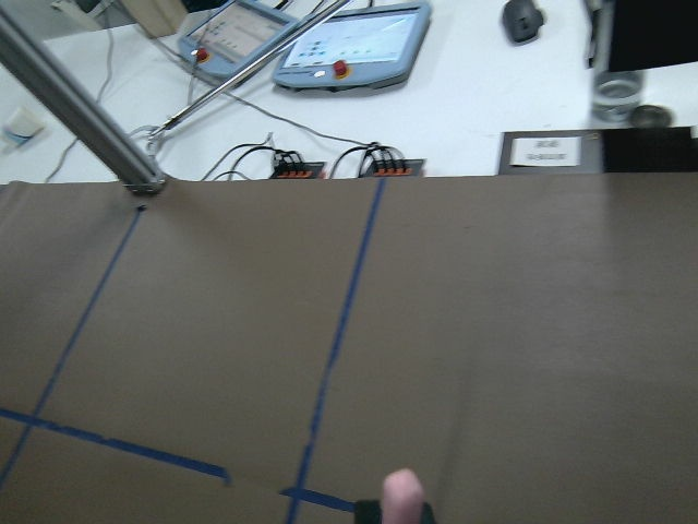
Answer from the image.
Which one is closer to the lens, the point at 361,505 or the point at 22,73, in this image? the point at 361,505
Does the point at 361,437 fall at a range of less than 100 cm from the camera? yes
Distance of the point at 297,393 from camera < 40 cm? no
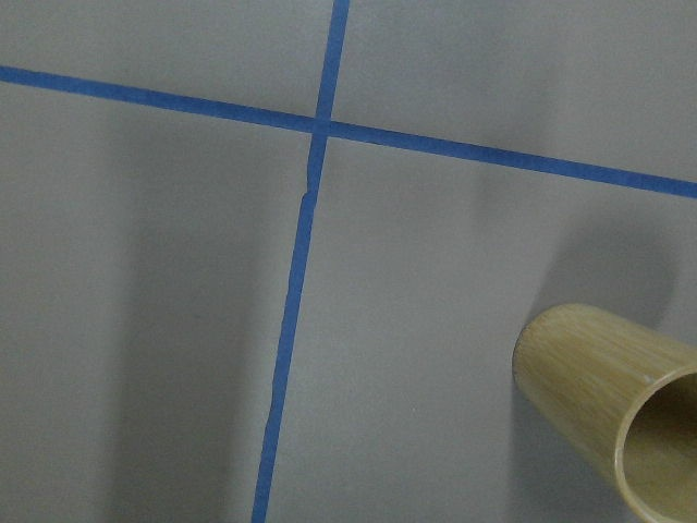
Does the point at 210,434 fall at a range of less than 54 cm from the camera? yes
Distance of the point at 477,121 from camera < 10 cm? no
